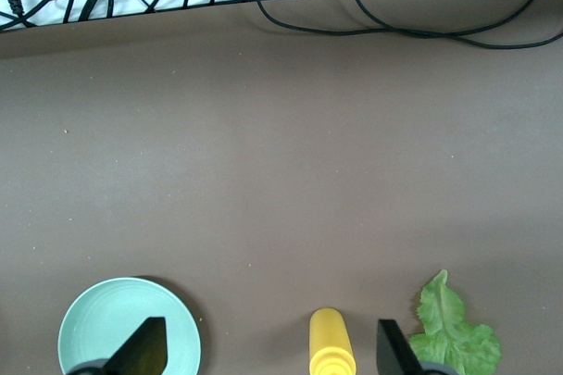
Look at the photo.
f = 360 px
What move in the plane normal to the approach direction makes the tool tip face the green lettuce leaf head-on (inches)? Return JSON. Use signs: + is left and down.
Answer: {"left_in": -9.0, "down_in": 6.9}
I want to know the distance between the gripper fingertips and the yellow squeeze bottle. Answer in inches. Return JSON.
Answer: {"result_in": 8.7}
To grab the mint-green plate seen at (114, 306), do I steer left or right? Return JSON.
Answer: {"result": "left"}
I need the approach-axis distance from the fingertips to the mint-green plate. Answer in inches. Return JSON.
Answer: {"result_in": 13.0}
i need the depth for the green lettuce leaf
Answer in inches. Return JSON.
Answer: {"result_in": 19.0}
